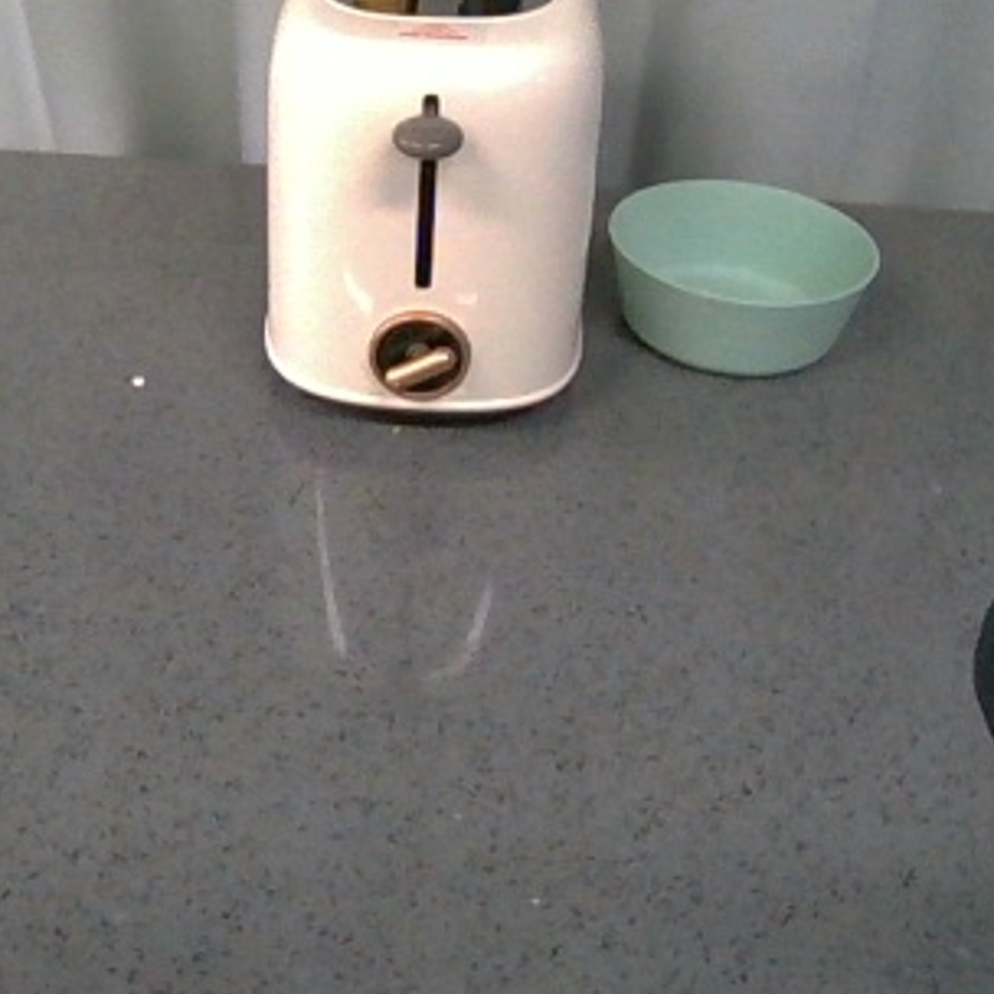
- object width the green bowl (centimeters): 11
- the green bowl camera depth (centimeters): 65
